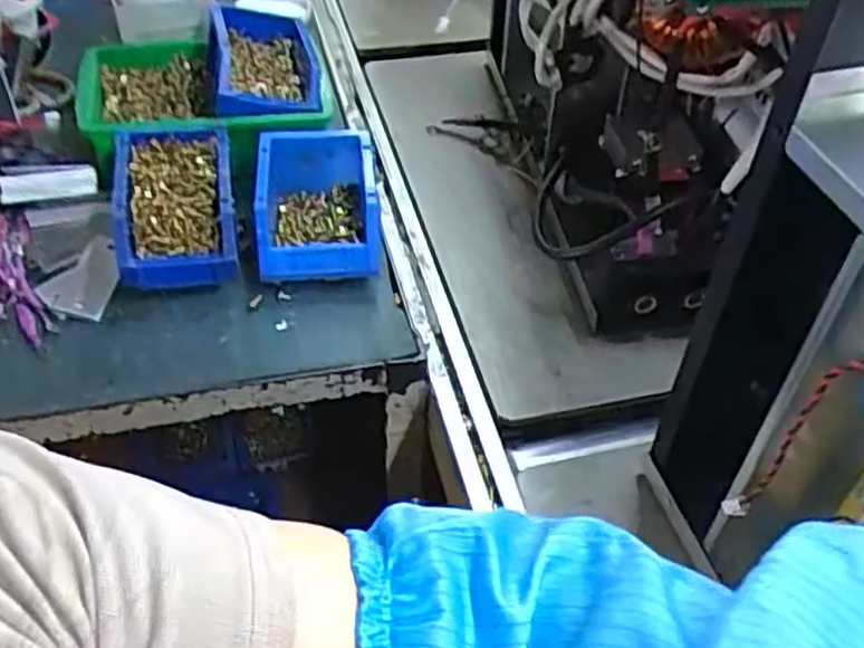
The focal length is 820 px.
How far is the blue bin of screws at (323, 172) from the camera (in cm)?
78.2
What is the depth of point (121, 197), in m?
0.733
